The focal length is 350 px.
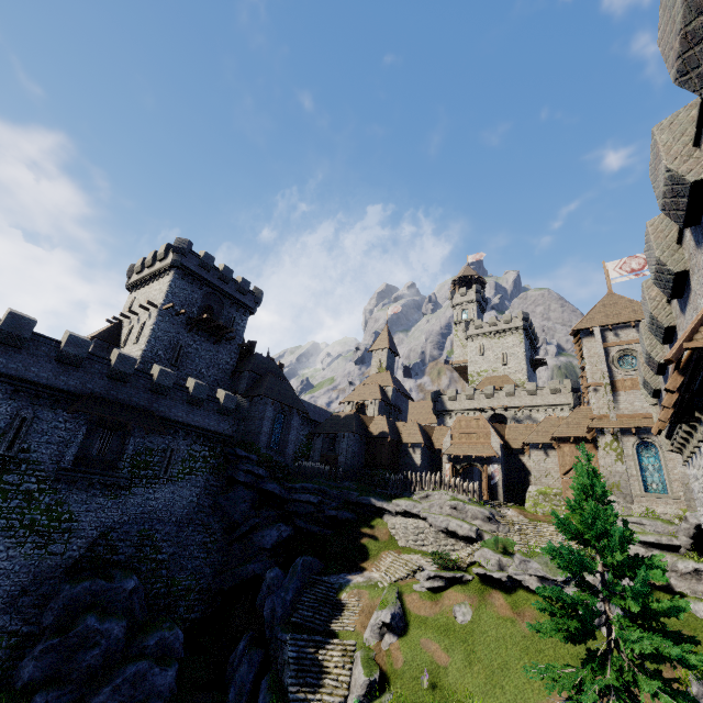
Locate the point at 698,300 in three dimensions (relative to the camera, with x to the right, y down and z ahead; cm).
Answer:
(818, -121, 830)

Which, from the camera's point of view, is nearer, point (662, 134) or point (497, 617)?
point (662, 134)

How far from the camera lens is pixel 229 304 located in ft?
133

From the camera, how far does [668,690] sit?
9.34m

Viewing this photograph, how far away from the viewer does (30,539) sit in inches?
792

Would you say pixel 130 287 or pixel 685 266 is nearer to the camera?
pixel 685 266

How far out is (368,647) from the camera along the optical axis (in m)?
19.8

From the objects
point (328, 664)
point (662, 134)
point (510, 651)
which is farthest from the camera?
point (328, 664)

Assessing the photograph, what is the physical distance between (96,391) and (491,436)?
36.4 metres

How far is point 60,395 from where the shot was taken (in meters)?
22.0

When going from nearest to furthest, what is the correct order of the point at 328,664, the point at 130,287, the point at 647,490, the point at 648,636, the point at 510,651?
the point at 648,636 → the point at 510,651 → the point at 328,664 → the point at 647,490 → the point at 130,287

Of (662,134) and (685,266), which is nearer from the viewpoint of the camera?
(662,134)

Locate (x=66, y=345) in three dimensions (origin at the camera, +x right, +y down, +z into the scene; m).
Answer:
(-17.89, -0.38, 22.06)

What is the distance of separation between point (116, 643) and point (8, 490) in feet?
34.3

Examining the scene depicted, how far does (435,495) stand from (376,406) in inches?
722

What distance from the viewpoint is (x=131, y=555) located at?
23.7 metres

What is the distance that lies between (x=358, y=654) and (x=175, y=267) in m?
35.3

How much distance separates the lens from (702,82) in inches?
205

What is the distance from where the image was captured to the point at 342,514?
32.8 meters

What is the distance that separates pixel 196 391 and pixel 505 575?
25.5 meters

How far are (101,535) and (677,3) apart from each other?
32.3m

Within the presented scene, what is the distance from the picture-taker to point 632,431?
88.7 ft

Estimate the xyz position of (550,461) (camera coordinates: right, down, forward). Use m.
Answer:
(19.62, 10.86, 34.59)
